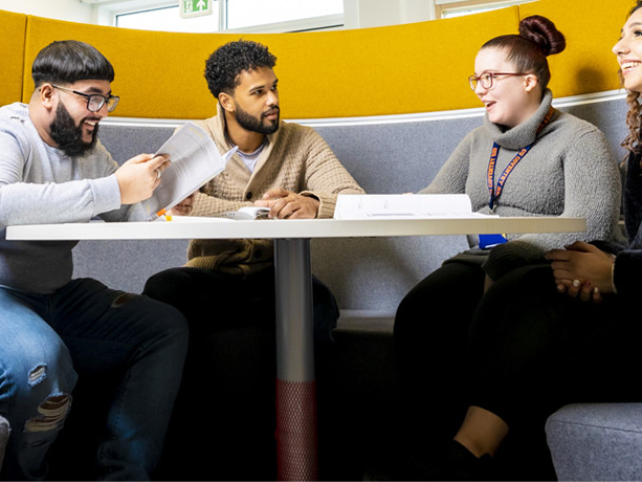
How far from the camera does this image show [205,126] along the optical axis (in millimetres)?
1856

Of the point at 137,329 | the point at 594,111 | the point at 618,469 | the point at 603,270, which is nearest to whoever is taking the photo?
the point at 618,469

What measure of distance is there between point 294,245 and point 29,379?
0.46m

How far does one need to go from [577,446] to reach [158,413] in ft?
2.38

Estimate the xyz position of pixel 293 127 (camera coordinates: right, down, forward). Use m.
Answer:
(-0.08, -0.33, 1.88)

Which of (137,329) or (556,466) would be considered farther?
(137,329)

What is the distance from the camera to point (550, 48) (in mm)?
1740

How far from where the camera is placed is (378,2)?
3.88m

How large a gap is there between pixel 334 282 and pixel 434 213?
43.7 inches

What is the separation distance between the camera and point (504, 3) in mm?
3668

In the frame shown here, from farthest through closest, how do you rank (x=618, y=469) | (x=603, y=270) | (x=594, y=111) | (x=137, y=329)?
(x=594, y=111) → (x=137, y=329) → (x=603, y=270) → (x=618, y=469)

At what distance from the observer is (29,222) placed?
3.33ft

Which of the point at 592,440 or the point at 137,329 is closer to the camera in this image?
the point at 592,440

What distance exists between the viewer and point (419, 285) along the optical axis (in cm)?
149

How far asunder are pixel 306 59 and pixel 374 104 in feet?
0.89

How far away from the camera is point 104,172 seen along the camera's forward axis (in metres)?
1.45

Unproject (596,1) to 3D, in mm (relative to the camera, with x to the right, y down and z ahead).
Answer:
(763, -663, 1806)

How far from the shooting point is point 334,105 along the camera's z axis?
2109mm

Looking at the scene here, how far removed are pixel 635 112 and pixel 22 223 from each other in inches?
43.9

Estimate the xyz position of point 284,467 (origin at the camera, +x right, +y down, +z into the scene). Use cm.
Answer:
(-6, 39, 112)

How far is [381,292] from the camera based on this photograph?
1972mm

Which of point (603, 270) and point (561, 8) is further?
point (561, 8)

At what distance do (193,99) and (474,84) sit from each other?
920mm
